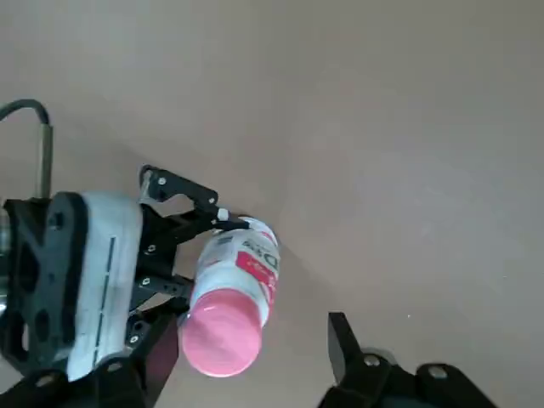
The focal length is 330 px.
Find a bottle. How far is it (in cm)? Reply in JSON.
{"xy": [231, 303], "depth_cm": 15.7}
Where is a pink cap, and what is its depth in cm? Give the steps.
Location: (222, 333)
Edges: (221, 289), (221, 376)
Apparent size = 376 - 289 = 87 px
Physical size ~ 4.0 cm
Distance = focal length * physical size / apparent size = 330 * 4.0 / 87 = 15.2 cm
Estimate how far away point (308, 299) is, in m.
0.36
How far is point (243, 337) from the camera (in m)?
0.15
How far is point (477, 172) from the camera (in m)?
0.34
